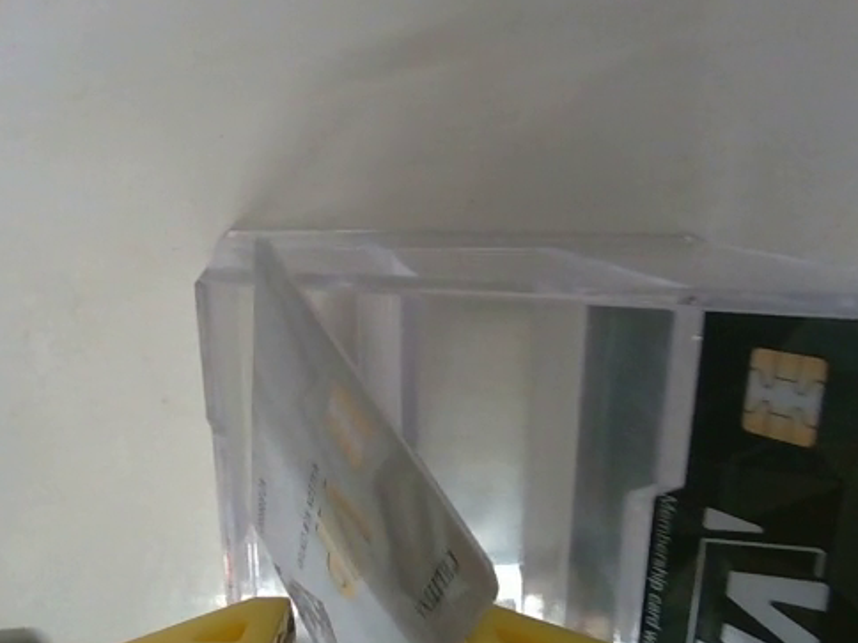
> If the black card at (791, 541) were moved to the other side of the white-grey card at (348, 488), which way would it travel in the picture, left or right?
left
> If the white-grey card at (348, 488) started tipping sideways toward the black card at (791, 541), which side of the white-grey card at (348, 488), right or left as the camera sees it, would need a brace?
right
